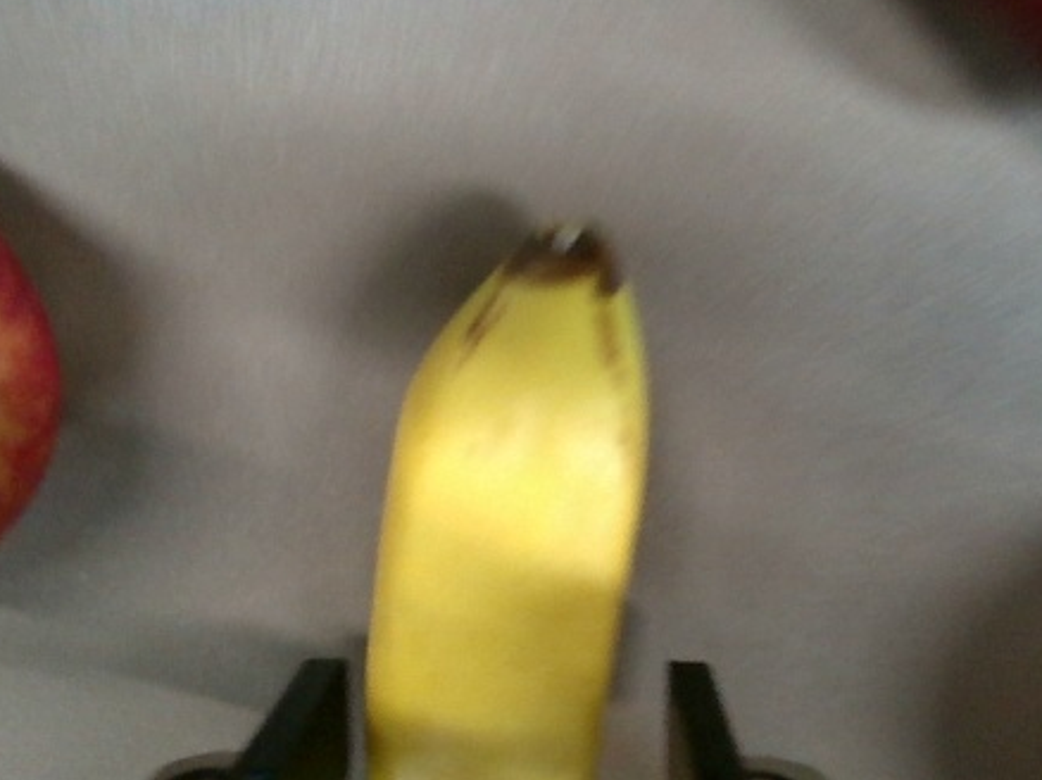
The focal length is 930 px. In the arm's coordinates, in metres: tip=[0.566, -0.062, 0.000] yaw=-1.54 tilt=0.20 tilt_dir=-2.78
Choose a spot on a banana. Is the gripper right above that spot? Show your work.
Banana: pixel (507, 571)
Where the gripper would land: (504, 739)
Gap right in the image ≈ 0.003 m
Gap up in the image ≈ 0.050 m
Image right, in the arm's axes = (cos(yaw), sin(yaw)) = (cos(-1.54), sin(-1.54)) = (0.031, -1.000)
Image up, in the arm's axes = (-sin(yaw), cos(yaw)) = (1.000, 0.031)
Move = gap right · image right + gap up · image up = 0.003 · (0.031, -1.000) + 0.050 · (1.000, 0.031) = (0.050, -0.001) m
Goal = tip + move = (0.566, -0.062) + (0.050, -0.001) = (0.616, -0.063) m
Length of the move = √(0.050² + (-0.001)²) = 0.050 m
Lined up (within 0.02 m)? 0.050 ≥ 0.02, so no
